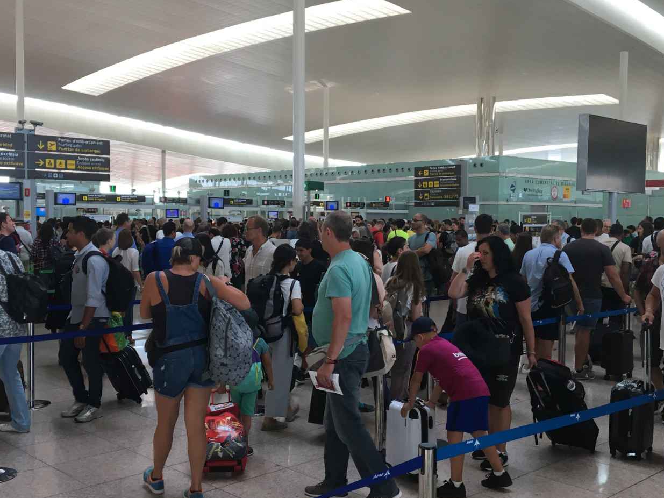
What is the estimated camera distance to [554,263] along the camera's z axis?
260 inches

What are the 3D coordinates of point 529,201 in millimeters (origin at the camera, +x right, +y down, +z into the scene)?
(7685, -1850, 26113)

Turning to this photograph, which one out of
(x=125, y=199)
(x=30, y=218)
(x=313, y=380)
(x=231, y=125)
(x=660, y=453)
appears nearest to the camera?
(x=313, y=380)

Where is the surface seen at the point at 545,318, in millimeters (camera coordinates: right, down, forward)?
(2155, 698, 6792)

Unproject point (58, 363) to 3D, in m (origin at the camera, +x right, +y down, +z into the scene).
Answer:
(-3.34, 1.39, 8.10)

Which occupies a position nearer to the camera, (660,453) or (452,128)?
(660,453)

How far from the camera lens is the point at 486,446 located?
2.96 m

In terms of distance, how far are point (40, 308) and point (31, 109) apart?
30139 mm

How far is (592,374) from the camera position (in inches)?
305

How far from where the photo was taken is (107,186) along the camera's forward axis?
2377 inches

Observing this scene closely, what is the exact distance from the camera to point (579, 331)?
7.50m

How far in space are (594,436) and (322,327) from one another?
254cm

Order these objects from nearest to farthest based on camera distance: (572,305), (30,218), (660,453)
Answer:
(660,453)
(572,305)
(30,218)

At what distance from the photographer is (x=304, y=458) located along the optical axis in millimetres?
4929

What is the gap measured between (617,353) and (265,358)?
13.5ft

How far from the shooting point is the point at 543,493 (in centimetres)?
435

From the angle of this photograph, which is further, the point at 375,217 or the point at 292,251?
the point at 375,217

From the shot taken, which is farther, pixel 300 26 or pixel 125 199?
pixel 125 199

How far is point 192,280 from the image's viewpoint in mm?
3962

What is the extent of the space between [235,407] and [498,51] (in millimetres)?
21005

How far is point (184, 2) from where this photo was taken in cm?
1816

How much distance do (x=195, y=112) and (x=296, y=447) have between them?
100 ft

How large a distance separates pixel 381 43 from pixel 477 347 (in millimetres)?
19396
